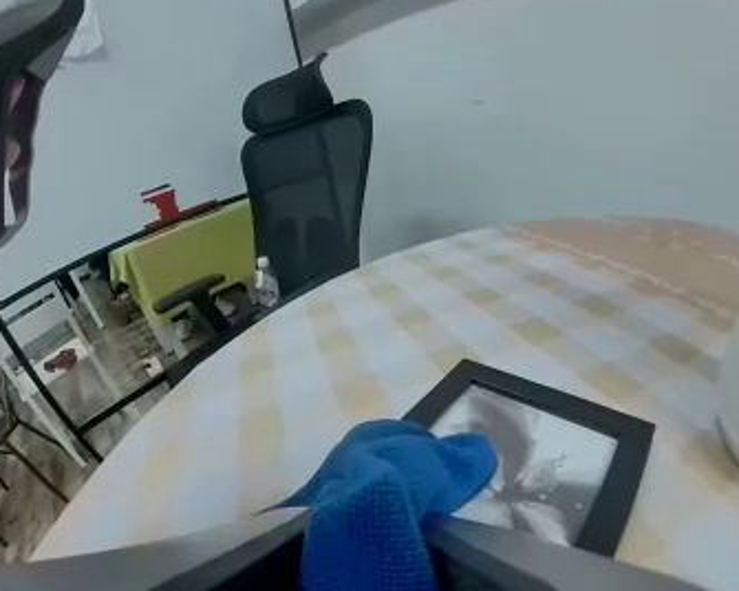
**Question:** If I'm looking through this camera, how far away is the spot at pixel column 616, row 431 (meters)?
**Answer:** about 0.123 m

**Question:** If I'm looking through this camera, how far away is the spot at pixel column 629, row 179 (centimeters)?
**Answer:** about 79.1 cm

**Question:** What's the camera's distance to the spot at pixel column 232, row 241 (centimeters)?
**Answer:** about 160.0 cm

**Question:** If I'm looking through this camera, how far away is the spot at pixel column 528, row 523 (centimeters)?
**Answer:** about 10.0 cm

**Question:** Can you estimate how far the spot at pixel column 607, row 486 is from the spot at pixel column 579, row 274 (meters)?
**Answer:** about 0.248 m

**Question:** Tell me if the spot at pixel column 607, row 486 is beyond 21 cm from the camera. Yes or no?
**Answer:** no

